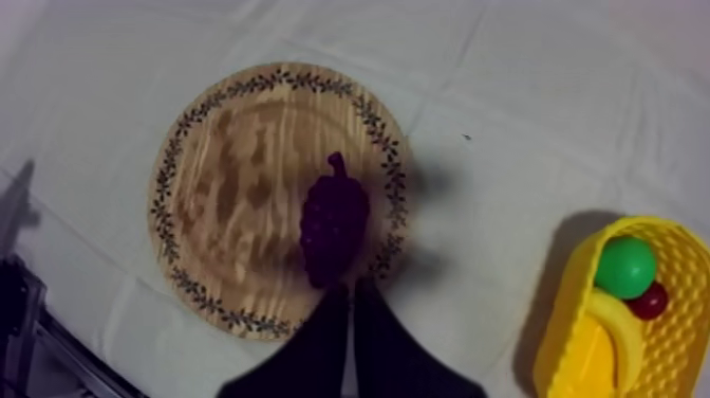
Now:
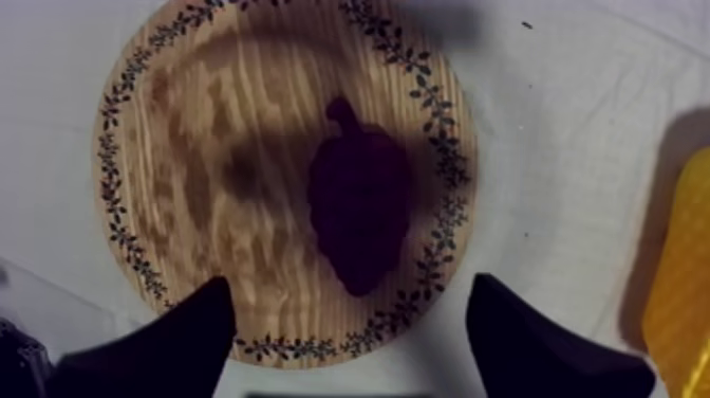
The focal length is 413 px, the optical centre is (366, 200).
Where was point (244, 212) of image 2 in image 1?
[255, 217]
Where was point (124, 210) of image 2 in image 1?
[169, 193]
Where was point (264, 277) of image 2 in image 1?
[254, 266]
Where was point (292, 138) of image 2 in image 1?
[301, 176]
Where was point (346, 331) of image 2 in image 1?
[300, 317]
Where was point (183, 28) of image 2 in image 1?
[252, 88]
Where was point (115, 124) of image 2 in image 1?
[185, 134]
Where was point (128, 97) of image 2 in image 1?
[200, 120]
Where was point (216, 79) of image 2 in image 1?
[263, 127]
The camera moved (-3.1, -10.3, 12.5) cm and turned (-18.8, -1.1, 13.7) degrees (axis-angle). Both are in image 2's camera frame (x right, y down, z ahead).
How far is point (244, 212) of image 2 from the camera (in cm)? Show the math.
In image 1: (255, 217)
Lens distortion: small
With the camera's turn undone = (255, 217) rotated by (18.8, 1.1, -13.7) degrees = (251, 106)
Parallax in y = 106 − 212 = -106 px
Pixels from centre = 106 − 200 = -94 px
Depth = (focal length × move down − pixels from centre × move ahead) ÷ parallax = (413 × (-10.3) − (-94) × 12.5) ÷ (-106) = (-4253.9 − (-1175)) ÷ (-106) = -3078.9 ÷ (-106) = 29.0 cm
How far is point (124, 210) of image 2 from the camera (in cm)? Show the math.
In image 1: (169, 193)
Lens distortion: too large to triangulate
Estimated depth ≈ 30.0 cm
